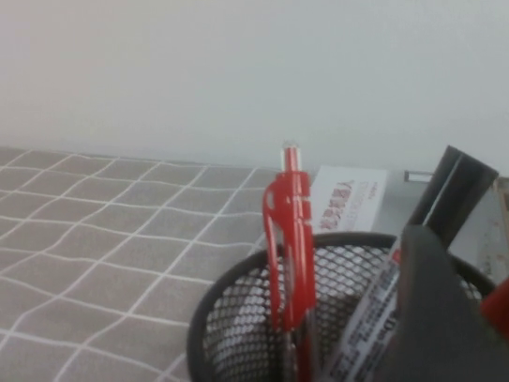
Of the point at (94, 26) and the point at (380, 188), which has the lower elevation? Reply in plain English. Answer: It's the point at (380, 188).
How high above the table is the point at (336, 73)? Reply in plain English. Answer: Its height is 0.067 m.
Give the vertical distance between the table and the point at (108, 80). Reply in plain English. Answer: Its height is 0.064 m.
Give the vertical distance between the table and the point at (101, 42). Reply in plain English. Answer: Its height is 0.100 m.
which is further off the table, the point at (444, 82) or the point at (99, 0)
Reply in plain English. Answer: It's the point at (99, 0).
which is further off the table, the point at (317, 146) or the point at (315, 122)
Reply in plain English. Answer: The point at (315, 122) is higher.
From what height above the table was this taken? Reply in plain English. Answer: The camera is at 0.180 m.
